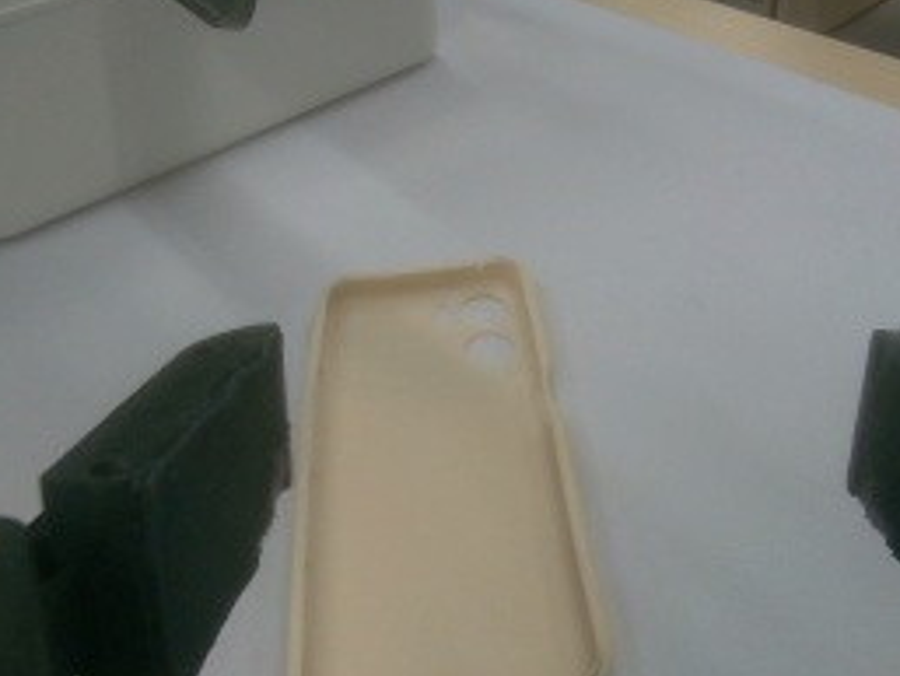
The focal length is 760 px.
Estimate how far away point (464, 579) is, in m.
0.212
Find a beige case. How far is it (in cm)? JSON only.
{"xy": [446, 618], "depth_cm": 20.4}
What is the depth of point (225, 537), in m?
0.078
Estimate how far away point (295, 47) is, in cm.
37.9
